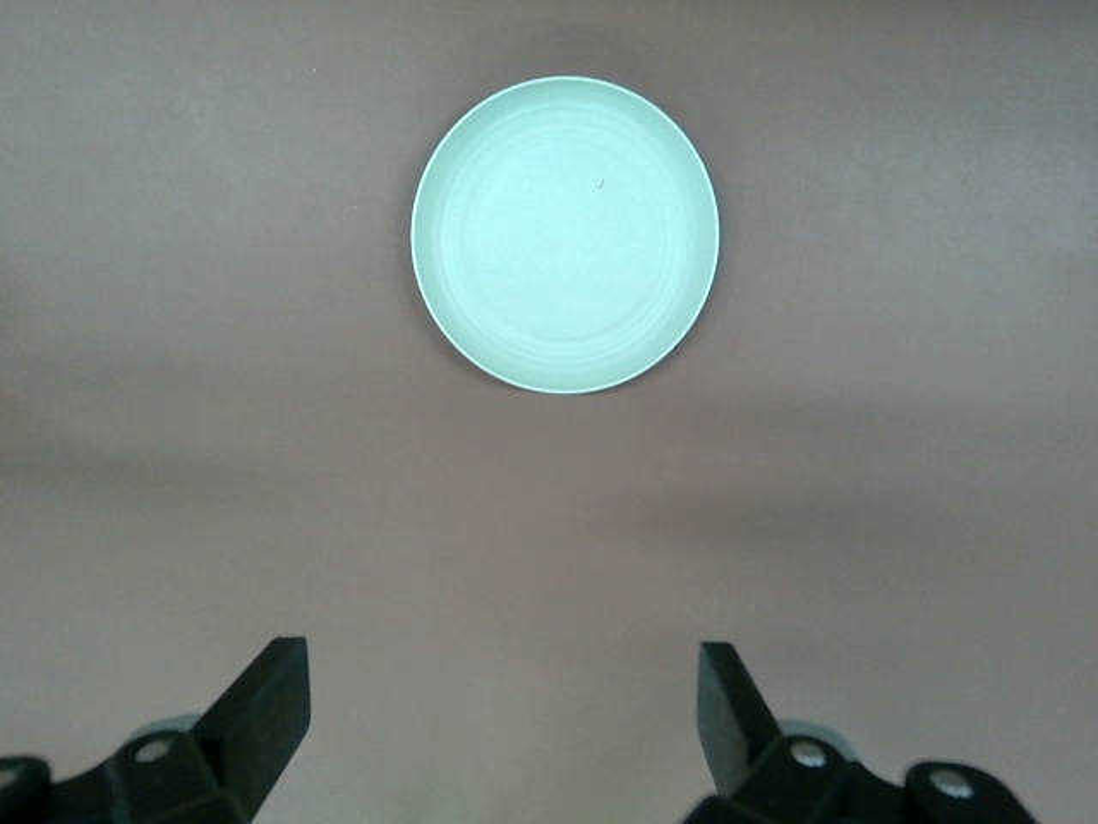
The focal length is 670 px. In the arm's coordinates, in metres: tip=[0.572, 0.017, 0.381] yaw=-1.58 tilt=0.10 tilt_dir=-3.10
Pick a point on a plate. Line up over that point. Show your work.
Plate: at (567, 239)
Going straight down, the gripper lands at: (532, 391)
Gap right in the picture ≈ 0.028 m
Gap up in the picture ≈ 0.115 m
Picture right, in the arm's axes = (cos(yaw), sin(yaw)) = (cos(-1.58), sin(-1.58)) = (-0.009, -1.000)
Picture up, in the arm's axes = (-sin(yaw), cos(yaw)) = (1.000, -0.009)
Move = gap right · picture right + gap up · picture up = 0.028 · (-0.009, -1.000) + 0.115 · (1.000, -0.009) = (0.115, -0.029) m
New position = tip + move = (0.572, 0.017) + (0.115, -0.029) = (0.687, -0.012) m
Length of the move = √(0.115² + (-0.029)²) = 0.119 m
Lined up before moving (within 0.02 m)? 0.119 ≥ 0.02, so no
